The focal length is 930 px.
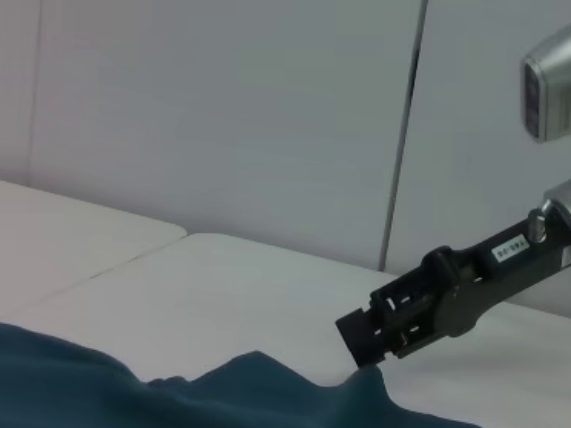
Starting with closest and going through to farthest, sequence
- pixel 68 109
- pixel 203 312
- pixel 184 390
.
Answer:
1. pixel 184 390
2. pixel 203 312
3. pixel 68 109

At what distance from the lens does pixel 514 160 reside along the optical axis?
0.811 meters

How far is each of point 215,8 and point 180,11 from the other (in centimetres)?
3.8

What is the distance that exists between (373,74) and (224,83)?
0.489 feet

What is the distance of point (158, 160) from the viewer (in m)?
0.940

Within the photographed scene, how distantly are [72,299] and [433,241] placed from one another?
332 millimetres

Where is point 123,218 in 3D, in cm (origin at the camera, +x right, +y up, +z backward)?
(-15.9, -0.4, -93.0)

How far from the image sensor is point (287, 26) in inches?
33.84

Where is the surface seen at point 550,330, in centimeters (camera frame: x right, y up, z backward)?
(22.0, -9.7, -77.7)

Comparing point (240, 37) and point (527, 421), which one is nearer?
point (527, 421)

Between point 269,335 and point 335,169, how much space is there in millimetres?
236

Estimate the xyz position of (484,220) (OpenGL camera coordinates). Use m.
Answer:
(0.178, -0.006, -0.834)

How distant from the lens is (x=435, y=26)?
2.658 ft

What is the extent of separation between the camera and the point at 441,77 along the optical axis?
81.8 centimetres

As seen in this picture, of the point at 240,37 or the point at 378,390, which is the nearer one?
the point at 378,390

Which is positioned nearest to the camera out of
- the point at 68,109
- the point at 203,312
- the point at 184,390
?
the point at 184,390

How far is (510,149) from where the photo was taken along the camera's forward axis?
0.811 m

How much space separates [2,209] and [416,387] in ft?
1.520

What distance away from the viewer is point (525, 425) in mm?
597

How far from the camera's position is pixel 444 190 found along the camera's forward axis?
841mm

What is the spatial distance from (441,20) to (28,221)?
1.369ft

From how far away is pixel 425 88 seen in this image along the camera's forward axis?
82.5 centimetres

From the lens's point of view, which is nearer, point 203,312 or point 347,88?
point 203,312
